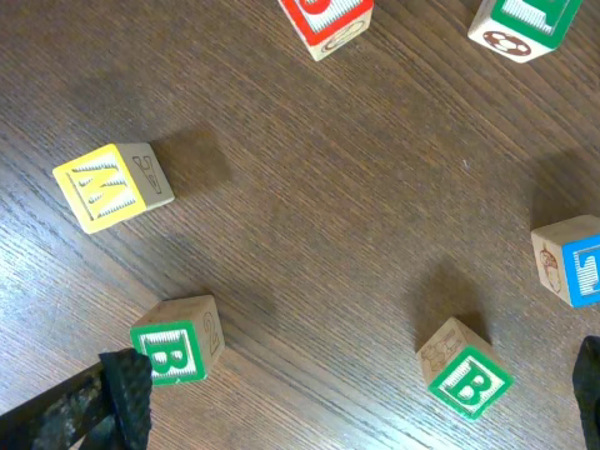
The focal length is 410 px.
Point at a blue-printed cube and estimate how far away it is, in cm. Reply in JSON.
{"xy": [584, 254], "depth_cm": 17.5}
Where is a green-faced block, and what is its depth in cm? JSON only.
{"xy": [468, 380], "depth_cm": 18.7}
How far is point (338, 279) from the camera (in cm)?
20.9
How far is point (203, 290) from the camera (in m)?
0.210
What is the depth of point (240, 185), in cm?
20.0
